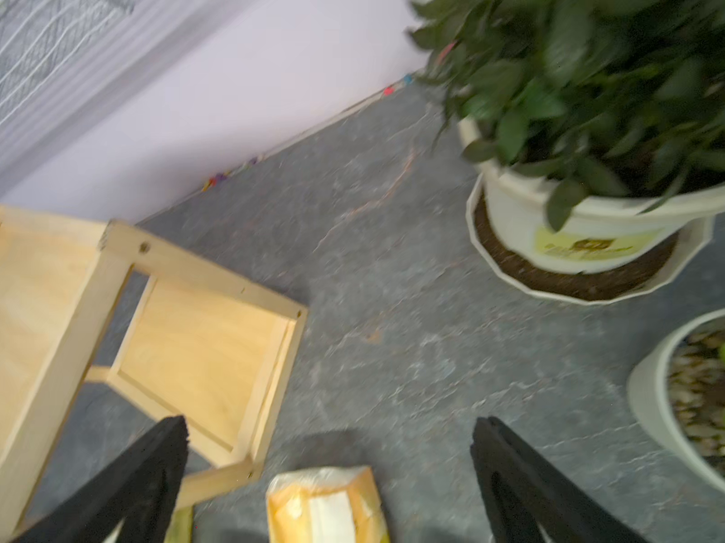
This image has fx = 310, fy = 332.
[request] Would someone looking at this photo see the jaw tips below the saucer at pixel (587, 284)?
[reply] yes
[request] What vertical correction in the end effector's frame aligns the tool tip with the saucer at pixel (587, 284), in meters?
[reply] down: 0.038 m
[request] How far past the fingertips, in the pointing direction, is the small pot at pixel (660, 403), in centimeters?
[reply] 5.1 cm
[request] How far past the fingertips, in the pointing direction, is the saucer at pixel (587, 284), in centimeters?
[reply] 15.7 cm
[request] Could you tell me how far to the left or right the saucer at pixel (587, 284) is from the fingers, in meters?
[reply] right: 0.215 m
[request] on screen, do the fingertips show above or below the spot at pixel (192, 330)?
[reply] below
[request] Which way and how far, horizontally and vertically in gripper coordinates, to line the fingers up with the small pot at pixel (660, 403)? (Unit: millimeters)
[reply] right: 174 mm, down: 43 mm
